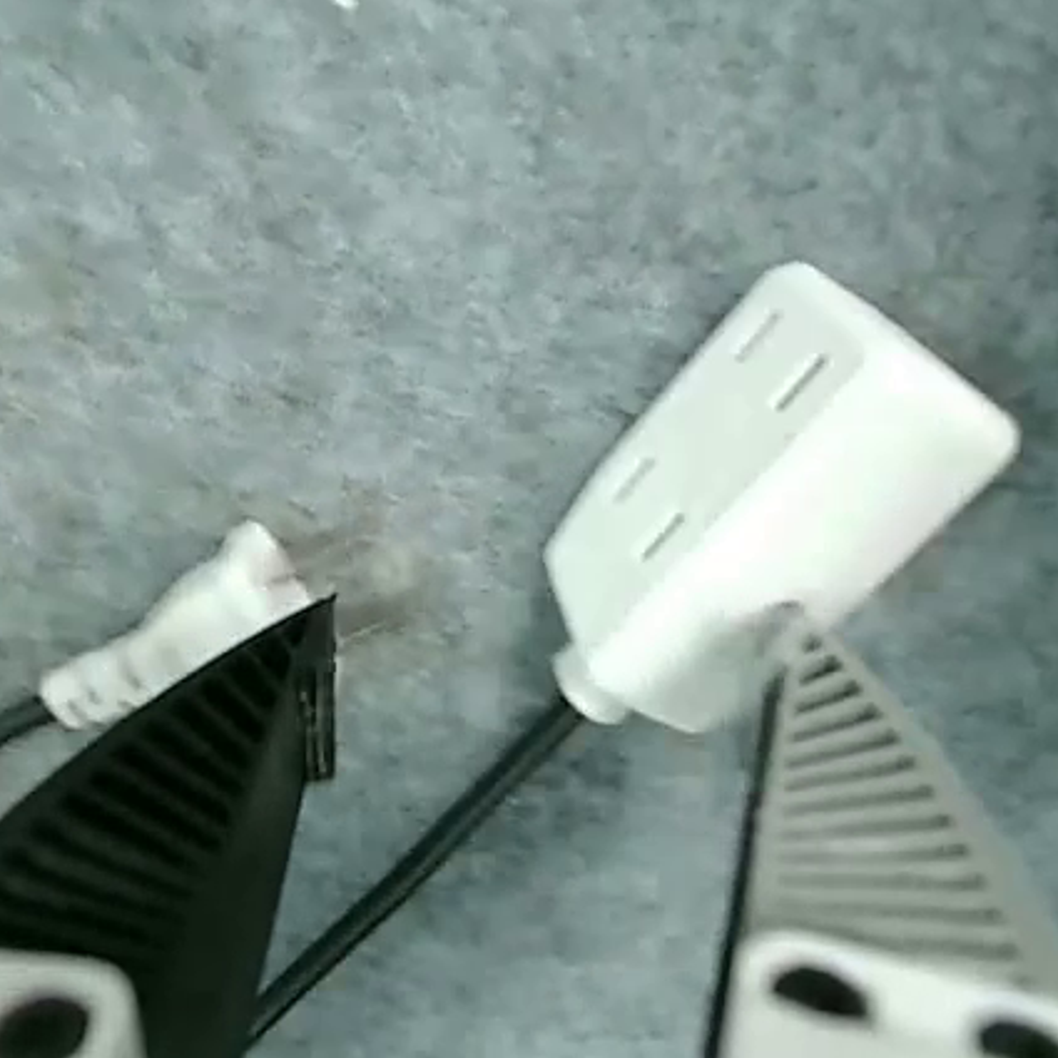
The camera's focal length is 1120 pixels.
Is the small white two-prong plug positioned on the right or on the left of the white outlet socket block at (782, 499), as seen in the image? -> Left
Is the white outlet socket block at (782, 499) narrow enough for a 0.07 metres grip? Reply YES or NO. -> YES
